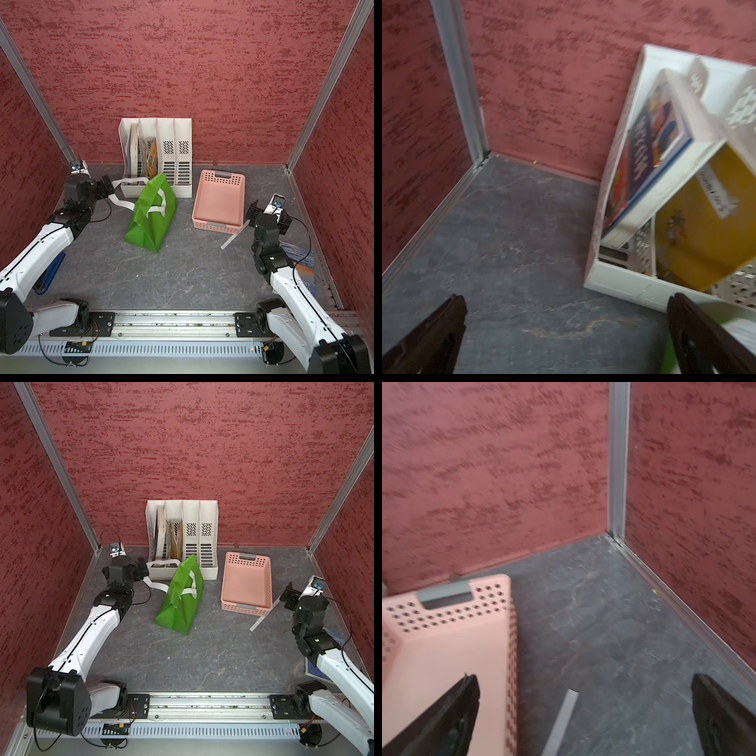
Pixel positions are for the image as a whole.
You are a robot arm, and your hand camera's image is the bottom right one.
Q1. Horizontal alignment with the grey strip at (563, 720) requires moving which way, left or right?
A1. Left, that's it.

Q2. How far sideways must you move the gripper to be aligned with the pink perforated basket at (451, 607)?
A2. My estimate is 21.9 centimetres left.

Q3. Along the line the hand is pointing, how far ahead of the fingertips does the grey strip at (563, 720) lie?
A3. Still 10.9 centimetres.

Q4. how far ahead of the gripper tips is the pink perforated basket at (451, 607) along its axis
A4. Roughly 23.6 centimetres ahead of the tips.

